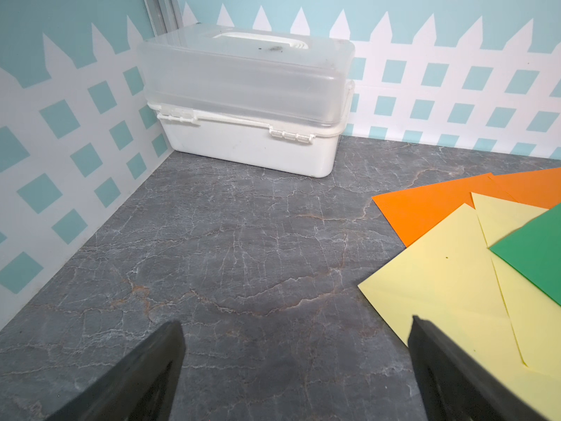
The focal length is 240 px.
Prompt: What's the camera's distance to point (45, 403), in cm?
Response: Point (45, 403) appears at a camera distance of 17.3 cm.

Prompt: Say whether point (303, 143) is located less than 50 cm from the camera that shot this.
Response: Yes

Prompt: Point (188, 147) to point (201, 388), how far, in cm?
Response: In the real scene, point (188, 147) and point (201, 388) are separated by 28.9 cm, point to point.

